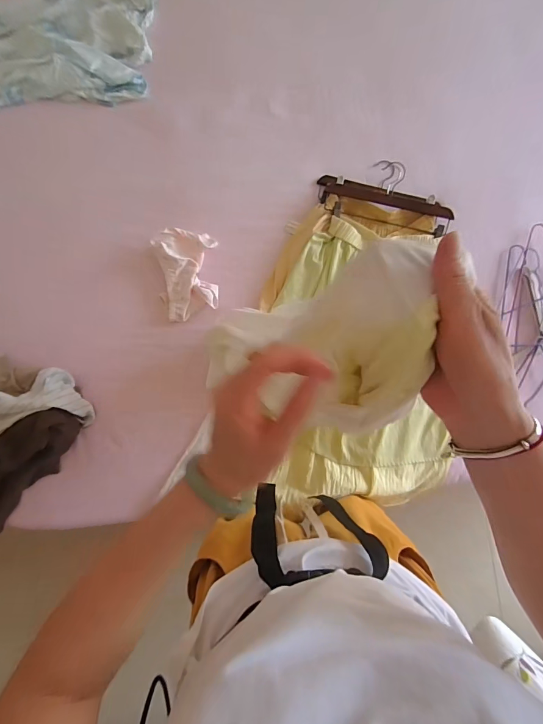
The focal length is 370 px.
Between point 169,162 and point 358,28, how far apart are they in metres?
0.563

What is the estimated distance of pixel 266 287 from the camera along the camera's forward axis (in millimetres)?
884

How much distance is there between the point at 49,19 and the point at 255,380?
1.238m

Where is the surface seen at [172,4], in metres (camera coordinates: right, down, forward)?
(-0.249, -0.903, 0.938)

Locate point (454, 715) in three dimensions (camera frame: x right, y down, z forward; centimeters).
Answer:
(10.1, 19.4, 20.4)

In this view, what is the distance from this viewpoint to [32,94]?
0.929 m

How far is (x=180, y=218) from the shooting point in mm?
898

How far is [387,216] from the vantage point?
2.910 ft

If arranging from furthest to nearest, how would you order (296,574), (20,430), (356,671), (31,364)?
1. (31,364)
2. (20,430)
3. (296,574)
4. (356,671)

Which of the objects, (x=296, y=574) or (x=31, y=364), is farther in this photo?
(x=31, y=364)

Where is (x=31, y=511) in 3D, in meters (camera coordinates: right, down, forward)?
(-0.558, 0.348, 0.863)

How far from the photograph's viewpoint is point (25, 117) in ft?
3.065

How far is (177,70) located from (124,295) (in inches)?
23.43

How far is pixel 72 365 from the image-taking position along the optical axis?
0.883m

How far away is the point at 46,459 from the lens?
2.690 ft

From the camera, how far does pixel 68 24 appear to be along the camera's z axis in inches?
36.73

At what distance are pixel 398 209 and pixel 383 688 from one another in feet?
2.955

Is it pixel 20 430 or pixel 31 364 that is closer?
pixel 20 430

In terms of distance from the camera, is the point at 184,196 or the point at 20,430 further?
the point at 184,196

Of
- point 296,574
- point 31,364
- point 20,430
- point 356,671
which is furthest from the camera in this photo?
point 31,364

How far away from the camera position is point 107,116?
3.097 feet

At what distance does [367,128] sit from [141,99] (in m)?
0.578

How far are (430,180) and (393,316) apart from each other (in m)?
0.887
